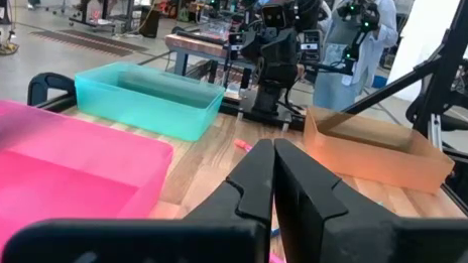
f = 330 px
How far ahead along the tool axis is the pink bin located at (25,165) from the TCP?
261 millimeters
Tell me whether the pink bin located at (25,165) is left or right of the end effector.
left
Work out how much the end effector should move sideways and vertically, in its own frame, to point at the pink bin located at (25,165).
295 millimeters left, 165 millimeters down
